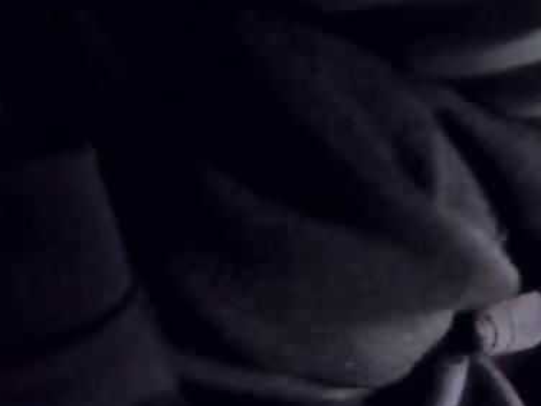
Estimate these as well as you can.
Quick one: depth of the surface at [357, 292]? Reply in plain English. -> Measured from the camera, the surface at [357, 292] is 6.8 centimeters away.
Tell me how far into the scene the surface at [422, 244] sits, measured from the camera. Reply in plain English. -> The surface at [422, 244] appears at a camera distance of 6.6 centimeters.
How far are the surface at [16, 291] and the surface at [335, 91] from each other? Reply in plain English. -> In the real scene, the surface at [16, 291] and the surface at [335, 91] are separated by 5.7 centimeters, point to point.
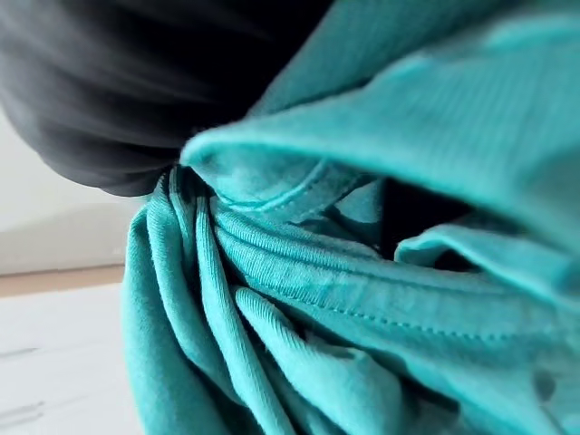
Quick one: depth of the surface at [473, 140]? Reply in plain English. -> Measured from the camera, the surface at [473, 140] is 4.0 centimeters away.
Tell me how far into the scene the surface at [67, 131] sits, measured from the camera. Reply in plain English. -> The surface at [67, 131] appears at a camera distance of 5.5 centimeters.
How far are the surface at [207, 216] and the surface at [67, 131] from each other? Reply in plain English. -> In the real scene, the surface at [207, 216] and the surface at [67, 131] are separated by 3.3 centimeters, point to point.
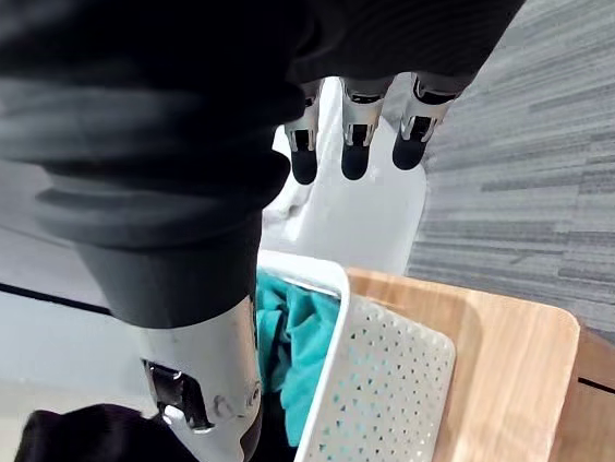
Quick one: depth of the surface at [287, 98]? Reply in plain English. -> Measured from the camera, the surface at [287, 98] is 5.9 centimeters away.
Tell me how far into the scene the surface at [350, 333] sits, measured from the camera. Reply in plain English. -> The surface at [350, 333] appears at a camera distance of 22.7 centimeters.
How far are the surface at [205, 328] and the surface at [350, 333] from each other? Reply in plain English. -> In the real scene, the surface at [205, 328] and the surface at [350, 333] are separated by 17.5 centimeters, point to point.
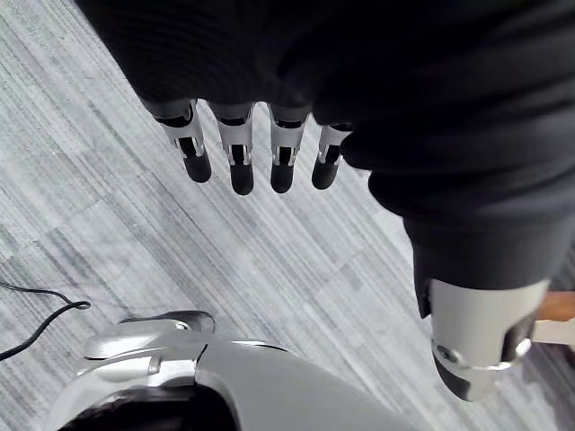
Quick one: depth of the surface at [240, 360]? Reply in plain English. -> Measured from the camera, the surface at [240, 360] is 16.0 centimeters away.
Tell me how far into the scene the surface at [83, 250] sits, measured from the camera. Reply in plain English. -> The surface at [83, 250] appears at a camera distance of 49.1 centimeters.
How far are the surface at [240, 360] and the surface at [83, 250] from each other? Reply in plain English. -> In the real scene, the surface at [240, 360] and the surface at [83, 250] are separated by 48.3 centimeters, point to point.
